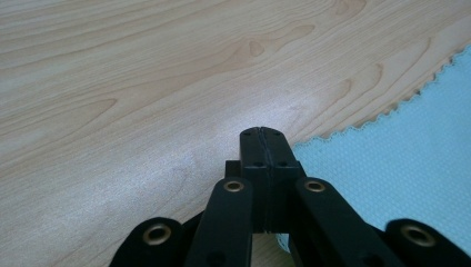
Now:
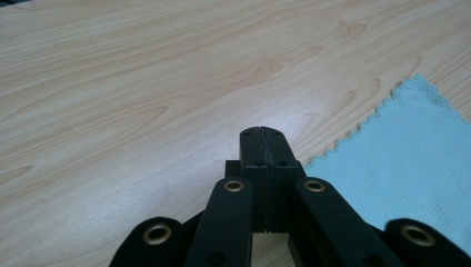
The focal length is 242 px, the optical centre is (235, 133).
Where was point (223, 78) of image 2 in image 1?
[191, 63]
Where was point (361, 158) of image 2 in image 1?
[359, 163]
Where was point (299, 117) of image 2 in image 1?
[283, 111]
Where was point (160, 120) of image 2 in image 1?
[107, 116]
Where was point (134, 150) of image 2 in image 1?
[70, 156]
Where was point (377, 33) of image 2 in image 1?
[379, 11]
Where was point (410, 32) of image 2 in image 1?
[418, 10]
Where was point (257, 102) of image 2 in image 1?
[231, 93]
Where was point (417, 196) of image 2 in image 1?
[428, 210]
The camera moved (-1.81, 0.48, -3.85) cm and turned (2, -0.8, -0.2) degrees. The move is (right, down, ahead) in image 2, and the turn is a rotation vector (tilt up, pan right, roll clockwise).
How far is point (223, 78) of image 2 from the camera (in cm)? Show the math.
Same point in image 1: (191, 63)
Lens distortion: small
With the camera's turn undone = (191, 63) rotated by (-2, 0.8, 0.2) degrees = (195, 72)
Shift in x = 195 - 223 = -28 px
Pixels from centre = 195 - 235 = -40 px
Depth = (focal length · move right - pixels from centre · move ahead) / shift = (242 · (-1.81) - (-40) · (-3.85)) / (-28) = (-438.02 - 154) / (-28) = -592.02 / (-28) = 21.1 cm
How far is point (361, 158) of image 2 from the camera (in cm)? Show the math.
Same point in image 1: (359, 163)
Lens distortion: small
With the camera's turn undone = (359, 163) rotated by (-2, 0.8, 0.2) degrees = (364, 172)
Shift in y = 172 - 158 = 14 px
Pixels from centre = 172 - 133 = 39 px
Depth = (focal length · move down - pixels from centre · move ahead) / shift = (242 · 0.48 - 39 · (-3.85)) / 14 = (116.16 - (-150.15)) / 14 = 266.31 / 14 = 19.0 cm
